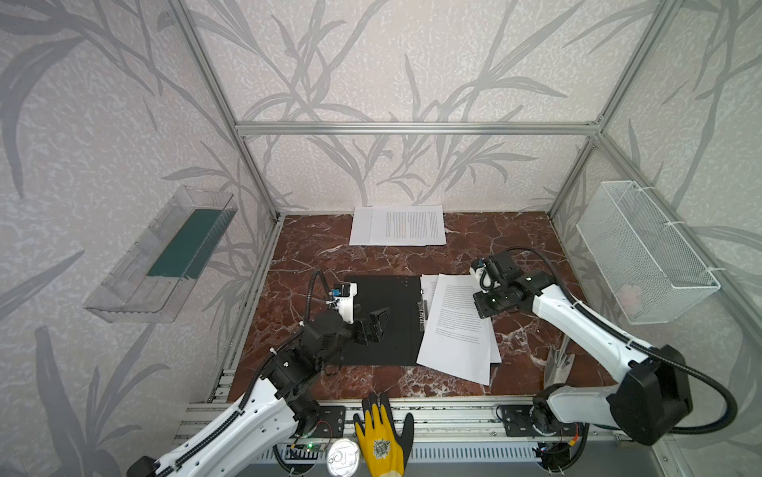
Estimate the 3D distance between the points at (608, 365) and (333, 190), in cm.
102.4
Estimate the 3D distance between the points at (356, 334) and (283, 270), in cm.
52.1
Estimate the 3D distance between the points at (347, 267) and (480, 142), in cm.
65.1
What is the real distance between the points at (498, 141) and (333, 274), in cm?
75.4
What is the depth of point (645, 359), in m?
0.43
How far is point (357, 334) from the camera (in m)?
0.66
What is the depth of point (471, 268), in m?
0.81
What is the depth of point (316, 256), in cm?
110.4
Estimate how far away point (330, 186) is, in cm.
117.2
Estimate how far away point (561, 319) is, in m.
0.52
